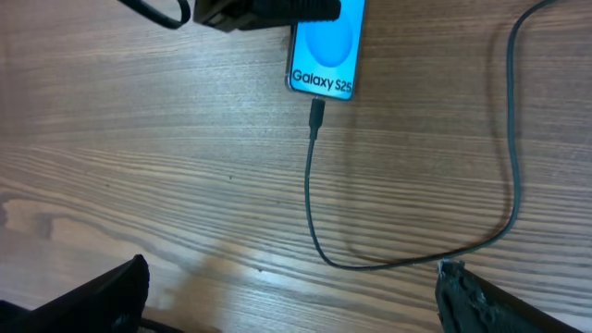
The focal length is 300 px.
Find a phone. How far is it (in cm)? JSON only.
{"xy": [326, 41], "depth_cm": 26.0}
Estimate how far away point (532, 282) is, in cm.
24.6
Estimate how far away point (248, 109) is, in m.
0.325
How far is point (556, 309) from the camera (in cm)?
24.2
